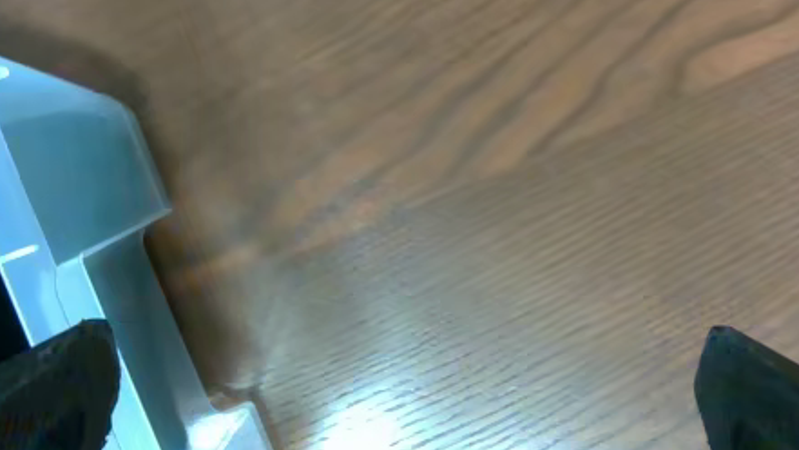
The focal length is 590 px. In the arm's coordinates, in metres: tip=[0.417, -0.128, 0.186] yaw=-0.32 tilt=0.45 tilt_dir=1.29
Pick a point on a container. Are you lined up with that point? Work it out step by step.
Container: at (42, 138)
Where the gripper would land: (415, 235)
Offset right in the image ≈ -0.120 m
Offset up in the image ≈ 0.041 m
Image right, in the arm's axes = (cos(yaw), sin(yaw)) = (cos(-0.32), sin(-0.32)) = (0.949, -0.315)
Image up, in the arm's axes = (-sin(yaw), cos(yaw)) = (0.315, 0.949)
Move = offset right × image right + offset up × image up = -0.120 × (0.949, -0.315) + 0.041 × (0.315, 0.949) = (-0.101, 0.077) m
Goal = tip + move = (0.417, -0.128) + (-0.101, 0.077) = (0.316, -0.051) m
Length of the move = √((-0.101)² + 0.077²) = 0.127 m
Lined up (within 0.02 m)? 0.127 ≥ 0.02, so no
